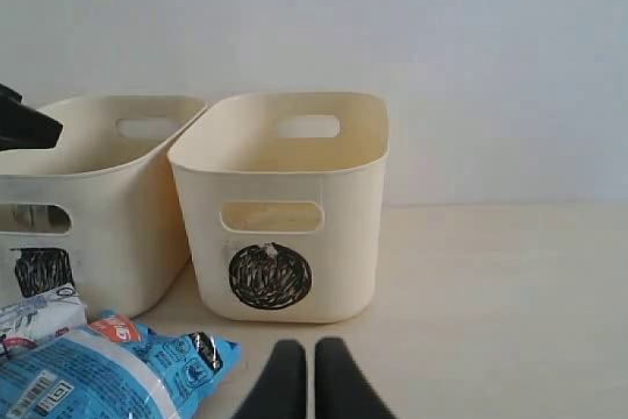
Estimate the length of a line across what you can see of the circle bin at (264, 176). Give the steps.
Actual span ≈ 15.7 cm
Edges: (182, 208), (380, 208)
Span in pixels = 380 − 182 = 198 px
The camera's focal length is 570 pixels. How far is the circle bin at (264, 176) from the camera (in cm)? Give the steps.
Distance = focal length × actual span / span in pixels = 570 × 15.7 / 198 = 45.2 cm
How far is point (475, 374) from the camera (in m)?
0.43
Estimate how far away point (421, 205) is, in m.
0.70
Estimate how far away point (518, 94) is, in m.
0.63
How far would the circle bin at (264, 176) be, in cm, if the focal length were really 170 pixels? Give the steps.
Distance = focal length × actual span / span in pixels = 170 × 15.7 / 198 = 13.5 cm
